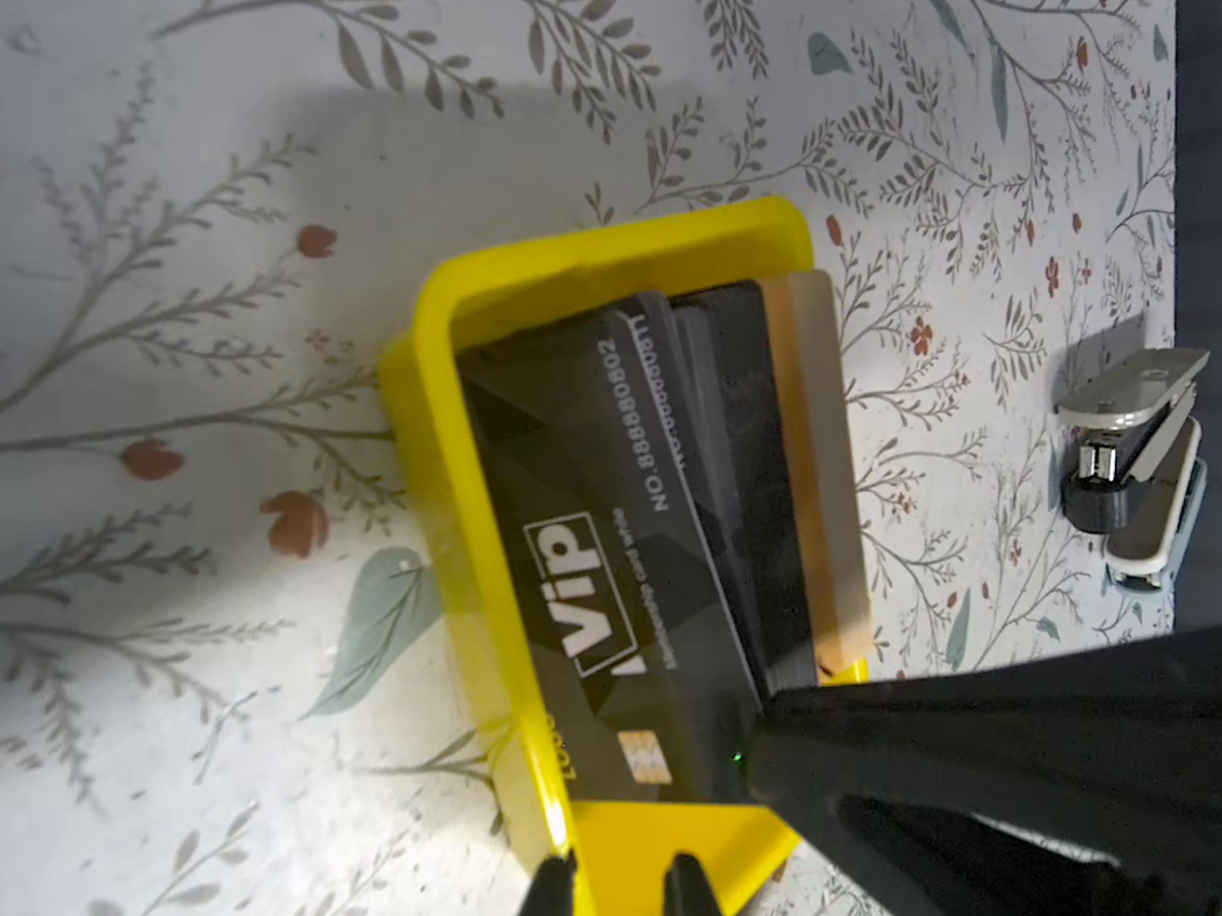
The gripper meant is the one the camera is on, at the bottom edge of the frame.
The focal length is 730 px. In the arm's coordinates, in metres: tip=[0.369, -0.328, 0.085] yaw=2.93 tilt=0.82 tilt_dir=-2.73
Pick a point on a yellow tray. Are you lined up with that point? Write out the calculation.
Yellow tray: pixel (741, 837)
Going straight down, the gripper lands at: (396, 749)
Gap right in the image ≈ 0.064 m
Gap up in the image ≈ -0.024 m
Image right, in the arm's axes = (cos(yaw), sin(yaw)) = (cos(2.93), sin(2.93)) = (-0.978, 0.210)
Image up, in the arm's axes = (-sin(yaw), cos(yaw)) = (-0.210, -0.978)
Move = gap right × image right + gap up × image up = 0.064 × (-0.978, 0.210) + (-0.024) × (-0.210, -0.978) = (-0.058, 0.037) m
New position = tip + move = (0.369, -0.328) + (-0.058, 0.037) = (0.311, -0.291) m
Length of the move = √((-0.058)² + 0.037²) = 0.069 m
Lined up (within 0.02 m)? 0.069 ≥ 0.02, so no
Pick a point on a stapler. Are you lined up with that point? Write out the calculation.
Stapler: pixel (1130, 413)
Going straight down, the gripper lands at: (396, 749)
Gap right in the image ≈ 0.333 m
Gap up in the image ≈ 0.075 m
Image right, in the arm's axes = (cos(yaw), sin(yaw)) = (cos(2.93), sin(2.93)) = (-0.978, 0.210)
Image up, in the arm's axes = (-sin(yaw), cos(yaw)) = (-0.210, -0.978)
Move = gap right × image right + gap up × image up = 0.333 × (-0.978, 0.210) + 0.075 × (-0.210, -0.978) = (-0.341, -0.003) m
New position = tip + move = (0.369, -0.328) + (-0.341, -0.003) = (0.028, -0.331) m
Length of the move = √((-0.341)² + (-0.003)²) = 0.341 m
Lined up (within 0.02 m)? 0.341 ≥ 0.02, so no
